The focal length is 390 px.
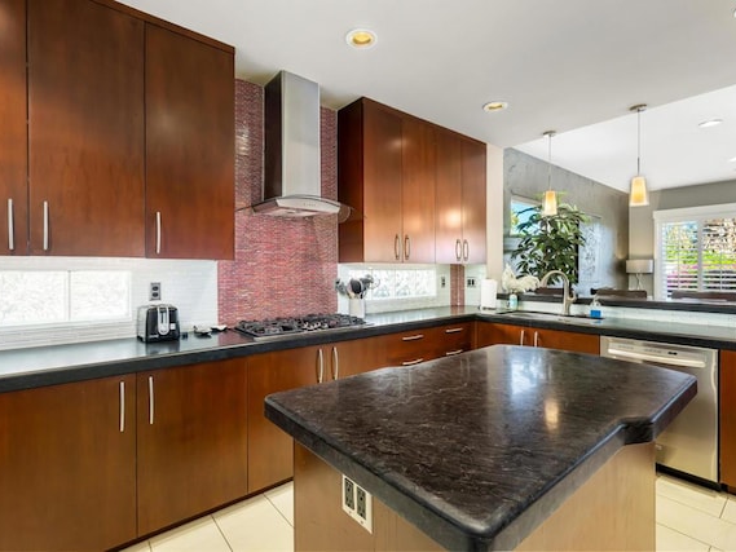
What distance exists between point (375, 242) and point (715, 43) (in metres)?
2.31

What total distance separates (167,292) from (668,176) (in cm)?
742

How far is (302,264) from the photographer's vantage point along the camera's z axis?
2.99 meters

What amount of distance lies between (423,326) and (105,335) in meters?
2.06

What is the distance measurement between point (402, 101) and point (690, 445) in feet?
9.68

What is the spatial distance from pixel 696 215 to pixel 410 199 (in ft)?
20.7

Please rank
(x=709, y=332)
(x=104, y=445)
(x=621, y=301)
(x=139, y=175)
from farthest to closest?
(x=621, y=301) → (x=709, y=332) → (x=139, y=175) → (x=104, y=445)

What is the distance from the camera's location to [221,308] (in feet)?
8.35

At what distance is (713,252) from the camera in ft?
21.9

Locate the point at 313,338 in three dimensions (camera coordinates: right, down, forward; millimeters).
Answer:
(-326, 371, 2343)

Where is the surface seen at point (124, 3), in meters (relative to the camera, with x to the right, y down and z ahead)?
(-1.18, -1.32, 1.88)

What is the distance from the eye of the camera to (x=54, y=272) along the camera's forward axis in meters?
2.02

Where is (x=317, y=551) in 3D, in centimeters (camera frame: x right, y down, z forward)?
(-14, 76, 109)

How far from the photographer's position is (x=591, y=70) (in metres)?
2.57

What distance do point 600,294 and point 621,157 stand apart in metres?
2.18

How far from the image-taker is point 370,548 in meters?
0.92

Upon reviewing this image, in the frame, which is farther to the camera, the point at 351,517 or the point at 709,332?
the point at 709,332

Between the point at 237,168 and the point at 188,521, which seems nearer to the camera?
the point at 188,521

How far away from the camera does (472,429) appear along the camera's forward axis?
37.8 inches

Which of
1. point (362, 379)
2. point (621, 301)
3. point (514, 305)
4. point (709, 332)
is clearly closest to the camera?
point (362, 379)

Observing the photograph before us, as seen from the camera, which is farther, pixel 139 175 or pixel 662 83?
pixel 662 83

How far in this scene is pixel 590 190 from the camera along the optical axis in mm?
6625

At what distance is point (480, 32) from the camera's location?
2169 mm
